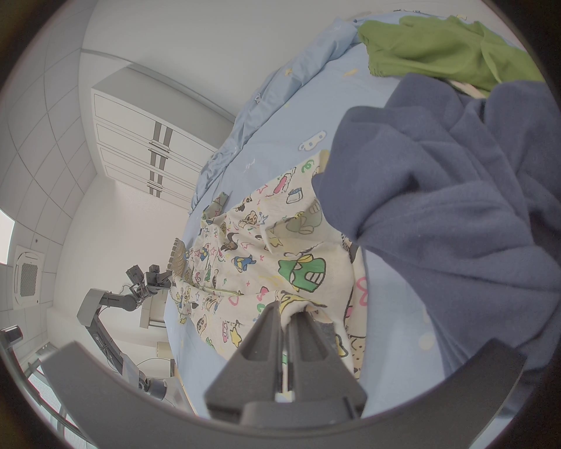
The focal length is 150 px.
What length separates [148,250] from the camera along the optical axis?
2.187m

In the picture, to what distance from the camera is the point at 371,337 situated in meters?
0.078

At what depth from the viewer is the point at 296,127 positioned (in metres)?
0.277

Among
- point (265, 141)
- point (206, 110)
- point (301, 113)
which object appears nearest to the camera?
point (301, 113)

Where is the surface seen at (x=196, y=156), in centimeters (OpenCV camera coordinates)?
(-82.8, -68.6, 131.8)

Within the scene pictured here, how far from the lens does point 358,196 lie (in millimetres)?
59

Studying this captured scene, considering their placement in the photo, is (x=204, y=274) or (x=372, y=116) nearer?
(x=372, y=116)

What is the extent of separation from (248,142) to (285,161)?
37.6 centimetres

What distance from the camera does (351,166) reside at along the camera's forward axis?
65 mm

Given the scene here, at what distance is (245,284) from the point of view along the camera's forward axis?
7.62 inches

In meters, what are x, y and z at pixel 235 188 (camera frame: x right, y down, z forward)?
(-0.126, -0.105, 0.420)

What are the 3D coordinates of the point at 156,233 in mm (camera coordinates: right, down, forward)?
(-2128, 135, 2172)

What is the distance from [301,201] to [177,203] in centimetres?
257.3

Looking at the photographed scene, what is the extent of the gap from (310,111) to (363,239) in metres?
0.311

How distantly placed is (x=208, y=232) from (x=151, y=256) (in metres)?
2.882

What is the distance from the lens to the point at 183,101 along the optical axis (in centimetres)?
107.3

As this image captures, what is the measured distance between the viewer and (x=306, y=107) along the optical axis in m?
0.284

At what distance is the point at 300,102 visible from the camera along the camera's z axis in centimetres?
32.4

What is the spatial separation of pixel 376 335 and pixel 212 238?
1.226ft

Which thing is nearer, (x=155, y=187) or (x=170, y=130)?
(x=170, y=130)

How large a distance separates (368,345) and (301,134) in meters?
0.302

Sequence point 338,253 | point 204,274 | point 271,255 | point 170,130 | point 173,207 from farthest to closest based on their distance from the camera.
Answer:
point 173,207, point 170,130, point 204,274, point 271,255, point 338,253

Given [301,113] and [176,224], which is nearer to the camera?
[301,113]
